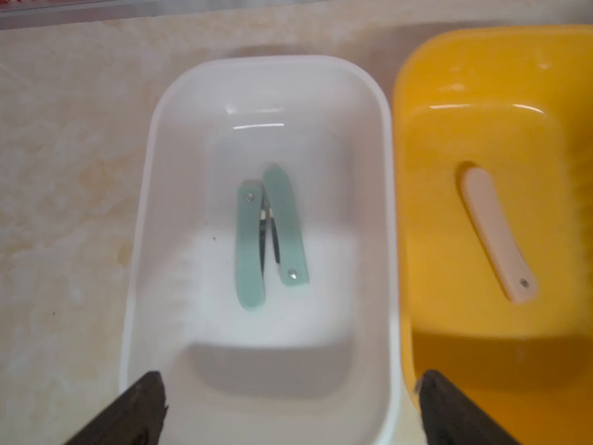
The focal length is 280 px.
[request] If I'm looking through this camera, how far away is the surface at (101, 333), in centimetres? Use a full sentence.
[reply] The range from the camera to the surface at (101, 333) is 22.9 cm.
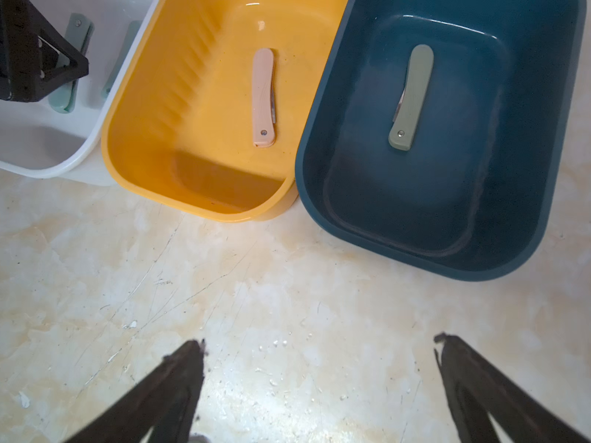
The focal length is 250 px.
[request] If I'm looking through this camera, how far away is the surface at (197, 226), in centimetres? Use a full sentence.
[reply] The range from the camera to the surface at (197, 226) is 25.8 cm.
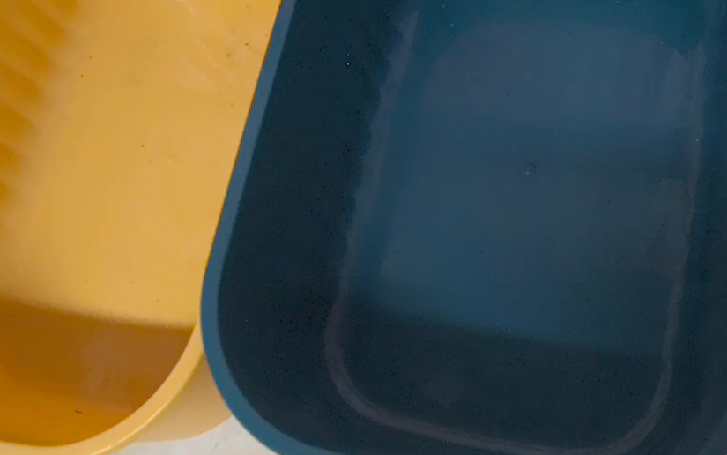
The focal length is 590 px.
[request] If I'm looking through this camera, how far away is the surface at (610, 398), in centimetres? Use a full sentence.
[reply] The range from the camera to the surface at (610, 398) is 20.2 cm.
